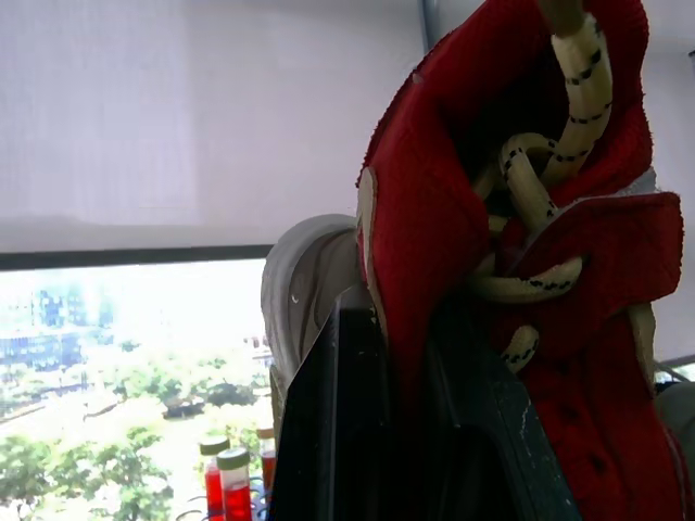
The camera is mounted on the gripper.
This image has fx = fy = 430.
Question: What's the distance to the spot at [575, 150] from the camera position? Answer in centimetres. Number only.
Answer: 7.1

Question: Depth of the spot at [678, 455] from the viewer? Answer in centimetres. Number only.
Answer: 9.0

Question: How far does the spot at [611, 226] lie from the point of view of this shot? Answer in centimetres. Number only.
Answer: 7.2

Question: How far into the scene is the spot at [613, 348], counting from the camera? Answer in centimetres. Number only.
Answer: 8.6

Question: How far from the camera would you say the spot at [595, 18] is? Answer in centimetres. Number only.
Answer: 6.4

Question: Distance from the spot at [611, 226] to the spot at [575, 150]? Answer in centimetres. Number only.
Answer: 1.5

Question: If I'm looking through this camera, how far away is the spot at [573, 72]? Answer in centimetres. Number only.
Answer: 6.2

